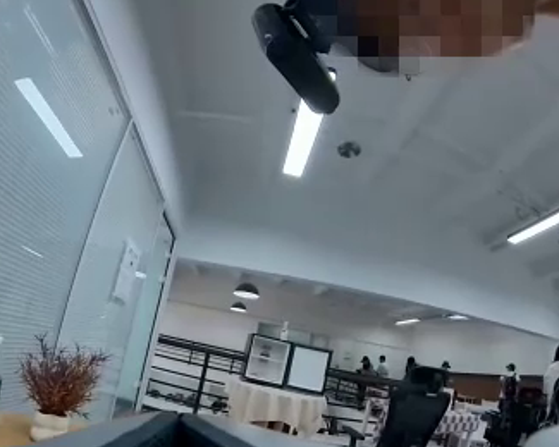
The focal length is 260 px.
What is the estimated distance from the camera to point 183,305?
438.6cm

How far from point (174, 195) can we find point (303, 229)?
6.151 feet

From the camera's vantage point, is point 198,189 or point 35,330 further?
point 198,189

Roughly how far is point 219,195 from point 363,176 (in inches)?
81.65

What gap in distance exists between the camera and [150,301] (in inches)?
99.89

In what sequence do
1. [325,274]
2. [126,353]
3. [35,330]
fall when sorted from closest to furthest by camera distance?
[35,330] → [126,353] → [325,274]

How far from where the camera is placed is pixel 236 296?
4730 millimetres

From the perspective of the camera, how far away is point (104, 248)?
4.303 ft

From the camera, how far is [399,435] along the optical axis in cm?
134.8

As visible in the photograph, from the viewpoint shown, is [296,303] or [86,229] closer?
[86,229]

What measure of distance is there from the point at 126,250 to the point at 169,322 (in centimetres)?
314.8

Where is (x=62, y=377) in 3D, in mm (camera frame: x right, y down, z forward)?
(-454, 326, 358)

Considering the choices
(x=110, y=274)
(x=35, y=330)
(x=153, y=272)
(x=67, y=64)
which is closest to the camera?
(x=35, y=330)

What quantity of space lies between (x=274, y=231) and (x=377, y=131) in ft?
5.902

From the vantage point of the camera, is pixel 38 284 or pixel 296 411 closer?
pixel 38 284

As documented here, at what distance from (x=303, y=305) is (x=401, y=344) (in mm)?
2276

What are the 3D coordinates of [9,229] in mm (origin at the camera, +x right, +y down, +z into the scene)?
(-894, -41, 582)

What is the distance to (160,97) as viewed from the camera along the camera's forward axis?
2041 mm

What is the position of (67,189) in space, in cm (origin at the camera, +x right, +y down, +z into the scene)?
(-91.3, -20.8, 92.9)

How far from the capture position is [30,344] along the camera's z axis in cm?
64.6

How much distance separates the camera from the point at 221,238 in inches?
140.11

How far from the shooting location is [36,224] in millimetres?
727

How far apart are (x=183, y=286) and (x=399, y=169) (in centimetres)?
401.4
